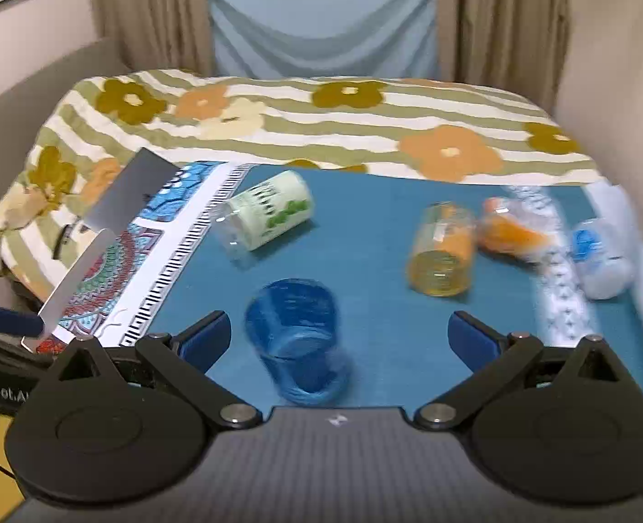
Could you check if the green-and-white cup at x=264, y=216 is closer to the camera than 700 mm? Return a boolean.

True

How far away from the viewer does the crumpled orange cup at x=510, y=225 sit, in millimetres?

307

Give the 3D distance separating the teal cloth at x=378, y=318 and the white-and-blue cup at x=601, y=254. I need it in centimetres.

24.4

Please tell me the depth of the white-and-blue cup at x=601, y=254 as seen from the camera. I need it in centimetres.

26.0

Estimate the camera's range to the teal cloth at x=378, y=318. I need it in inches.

12.3

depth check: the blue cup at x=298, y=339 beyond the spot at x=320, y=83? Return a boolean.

False

